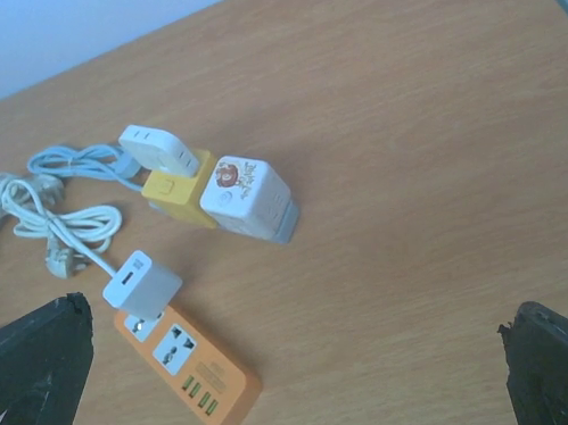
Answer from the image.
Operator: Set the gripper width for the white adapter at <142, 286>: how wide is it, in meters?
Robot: 0.055 meters
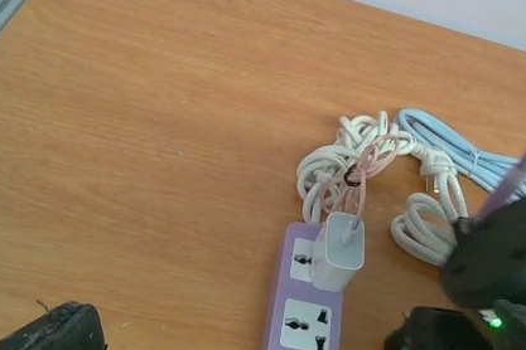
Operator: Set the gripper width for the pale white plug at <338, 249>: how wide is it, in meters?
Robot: 0.037 meters
